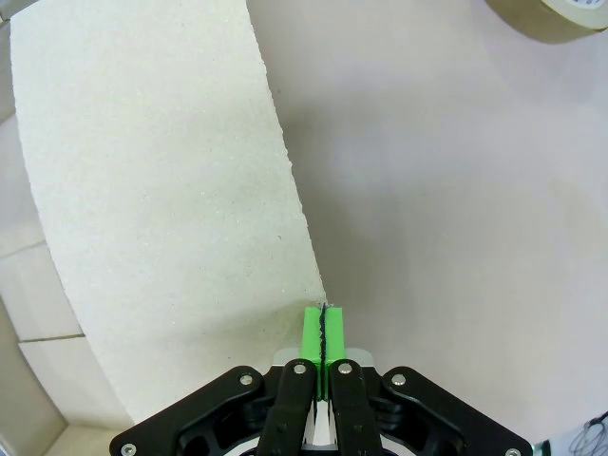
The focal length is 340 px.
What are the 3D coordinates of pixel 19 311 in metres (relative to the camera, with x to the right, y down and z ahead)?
(-0.307, 0.081, 0.270)

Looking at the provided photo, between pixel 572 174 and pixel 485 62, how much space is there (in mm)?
107

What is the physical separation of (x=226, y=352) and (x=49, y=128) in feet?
0.41

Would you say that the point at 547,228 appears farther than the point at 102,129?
Yes

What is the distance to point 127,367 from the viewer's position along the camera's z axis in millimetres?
143

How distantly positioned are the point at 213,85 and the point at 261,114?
22 millimetres

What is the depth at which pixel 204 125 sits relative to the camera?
0.12m

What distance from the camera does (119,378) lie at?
145 millimetres

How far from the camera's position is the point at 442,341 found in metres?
0.24

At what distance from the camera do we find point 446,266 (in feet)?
0.74

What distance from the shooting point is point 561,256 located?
0.22m

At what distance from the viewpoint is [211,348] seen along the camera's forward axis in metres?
0.14

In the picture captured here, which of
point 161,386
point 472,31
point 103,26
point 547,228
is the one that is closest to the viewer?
point 103,26

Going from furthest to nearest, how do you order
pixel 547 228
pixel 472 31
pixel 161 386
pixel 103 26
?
pixel 547 228 → pixel 472 31 → pixel 161 386 → pixel 103 26

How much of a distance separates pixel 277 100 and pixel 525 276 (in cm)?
22.1

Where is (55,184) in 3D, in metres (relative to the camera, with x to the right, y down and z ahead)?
(-0.106, -0.022, 0.118)

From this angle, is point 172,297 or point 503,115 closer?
point 172,297

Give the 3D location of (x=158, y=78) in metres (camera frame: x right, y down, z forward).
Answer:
(-0.056, -0.060, 0.114)

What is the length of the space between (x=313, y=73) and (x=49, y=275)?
283mm

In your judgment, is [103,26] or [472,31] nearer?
[103,26]

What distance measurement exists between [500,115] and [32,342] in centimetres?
48.0

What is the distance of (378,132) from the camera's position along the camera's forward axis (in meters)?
0.21

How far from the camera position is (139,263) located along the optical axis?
131mm
